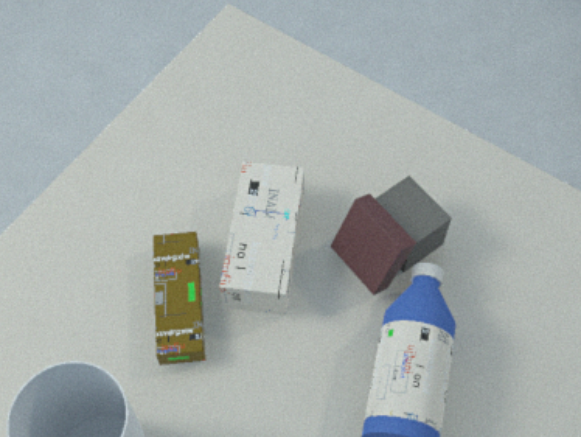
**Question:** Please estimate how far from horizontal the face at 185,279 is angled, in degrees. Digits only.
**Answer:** 0

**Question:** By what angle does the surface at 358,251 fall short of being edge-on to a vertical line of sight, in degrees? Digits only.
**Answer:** 23

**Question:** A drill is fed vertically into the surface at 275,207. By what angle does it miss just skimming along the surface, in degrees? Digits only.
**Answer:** 90

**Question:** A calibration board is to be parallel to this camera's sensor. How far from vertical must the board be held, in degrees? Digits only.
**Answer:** 60

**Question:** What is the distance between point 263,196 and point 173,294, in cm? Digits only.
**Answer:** 13.3

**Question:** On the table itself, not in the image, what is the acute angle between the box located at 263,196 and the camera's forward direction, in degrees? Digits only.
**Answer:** 8

